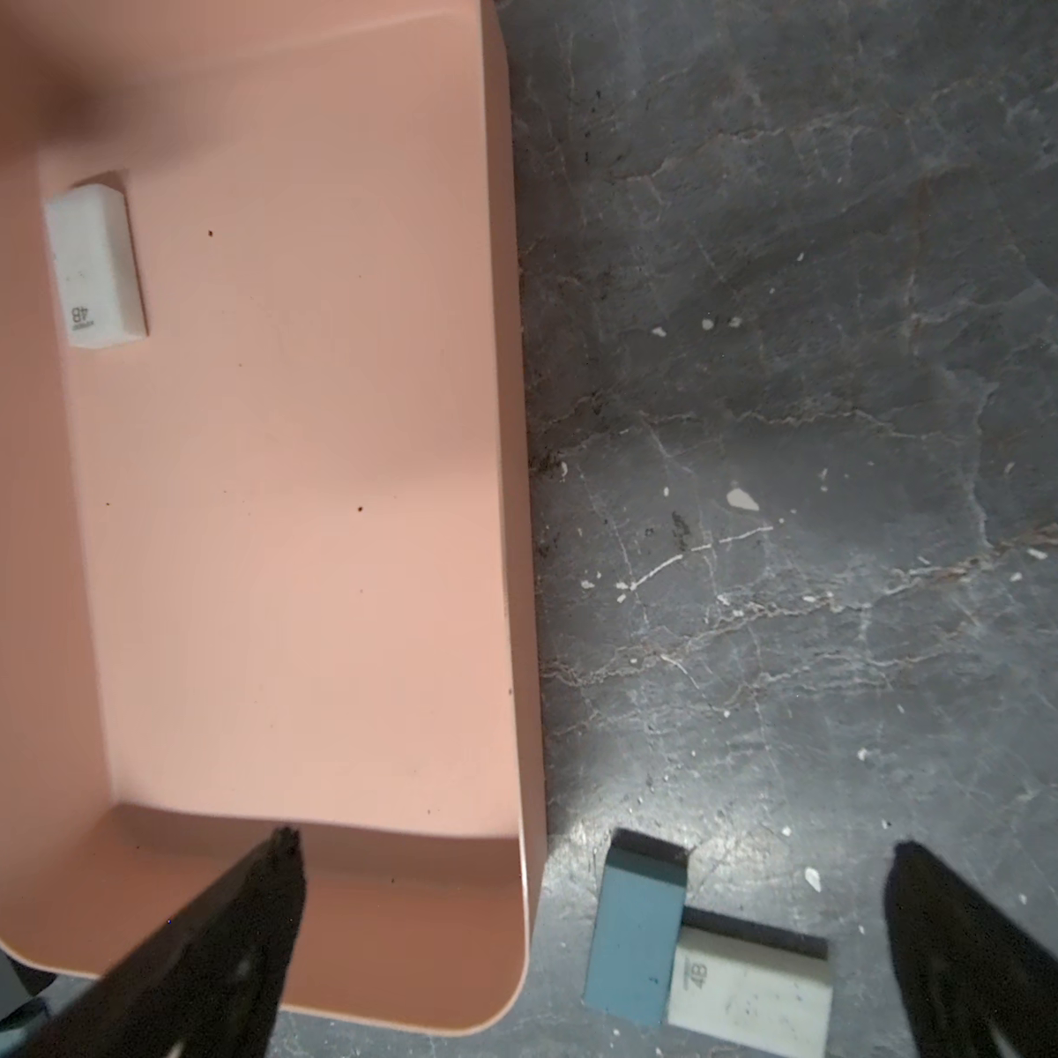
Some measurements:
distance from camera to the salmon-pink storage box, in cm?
Approximately 20.1 centimetres.
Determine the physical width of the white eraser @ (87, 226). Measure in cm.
Around 2.7 centimetres across.
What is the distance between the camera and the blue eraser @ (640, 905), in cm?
I'd estimate 17.8 centimetres.
